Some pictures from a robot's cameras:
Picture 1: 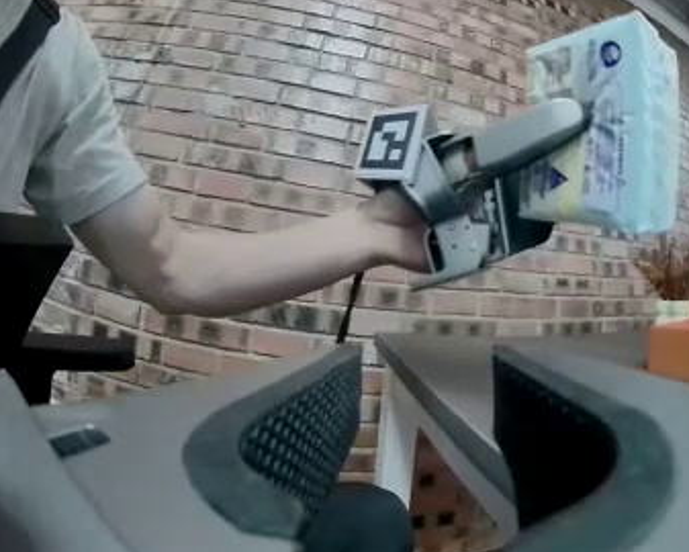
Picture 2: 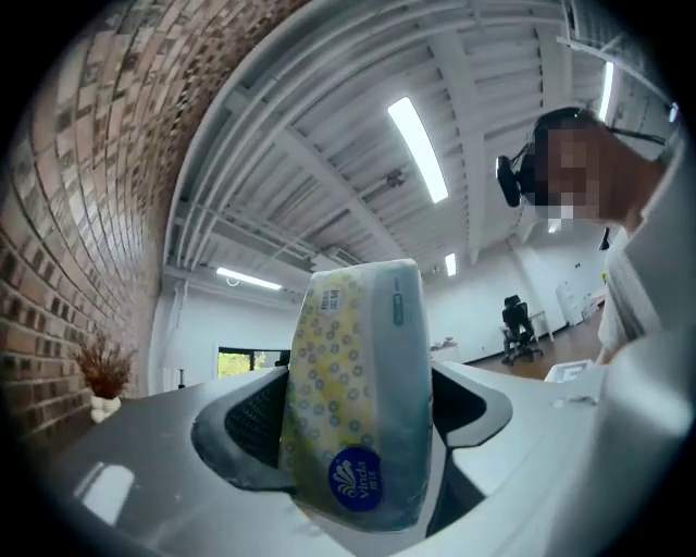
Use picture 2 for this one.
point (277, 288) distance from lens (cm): 300
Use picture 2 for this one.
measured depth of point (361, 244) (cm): 301
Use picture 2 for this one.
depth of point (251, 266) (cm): 301
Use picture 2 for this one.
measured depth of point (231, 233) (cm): 201
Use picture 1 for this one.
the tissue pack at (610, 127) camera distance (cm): 11
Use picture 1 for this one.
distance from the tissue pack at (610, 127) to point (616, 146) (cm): 1
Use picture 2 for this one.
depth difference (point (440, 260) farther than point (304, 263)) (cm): 92
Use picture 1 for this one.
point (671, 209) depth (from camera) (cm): 12
